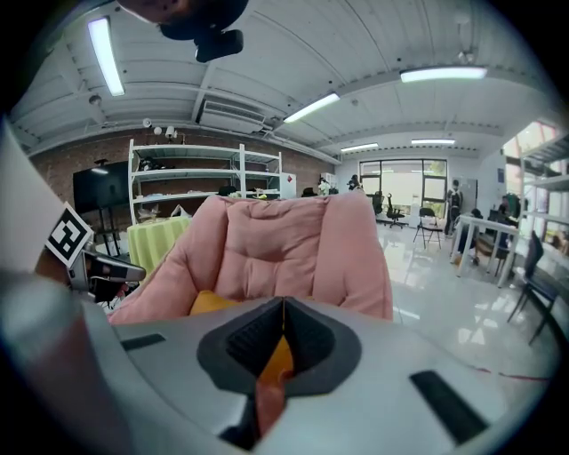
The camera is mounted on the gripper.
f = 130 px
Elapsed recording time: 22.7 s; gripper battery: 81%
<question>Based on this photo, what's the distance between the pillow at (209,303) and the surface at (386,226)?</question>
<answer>5.22 m.</answer>
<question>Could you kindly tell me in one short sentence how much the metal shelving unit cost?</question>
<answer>I'm afraid the photo can't tell me what the shelving unit cost.</answer>
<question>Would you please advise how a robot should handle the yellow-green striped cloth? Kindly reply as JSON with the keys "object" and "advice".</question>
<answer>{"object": "yellow-green striped cloth", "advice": "Pinch an edge or fold gently and lift slowly, so that it does not snag or drag anything along with it."}</answer>
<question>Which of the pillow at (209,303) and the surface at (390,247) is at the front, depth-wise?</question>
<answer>The pillow at (209,303).</answer>
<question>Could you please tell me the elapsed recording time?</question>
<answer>22.7 s</answer>
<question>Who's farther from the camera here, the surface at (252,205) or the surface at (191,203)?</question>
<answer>The surface at (191,203).</answer>
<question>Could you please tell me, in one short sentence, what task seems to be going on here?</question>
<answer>A gripper seems to be facing a cushioned seat, perhaps to pick up or place something on it.</answer>
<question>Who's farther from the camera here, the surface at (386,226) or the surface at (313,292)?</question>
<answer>The surface at (386,226).</answer>
